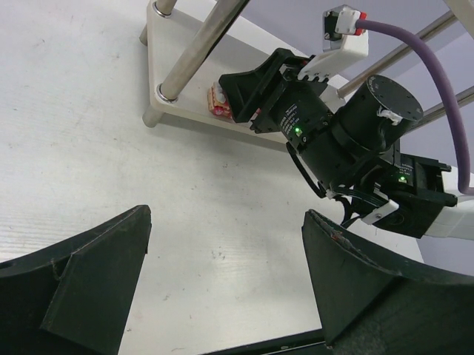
**Question:** How big is the gap between the gripper tips and the shelf leg @ (152, 116)? Answer in mm. Roughly is fine. Digits only.
**Answer:** 300

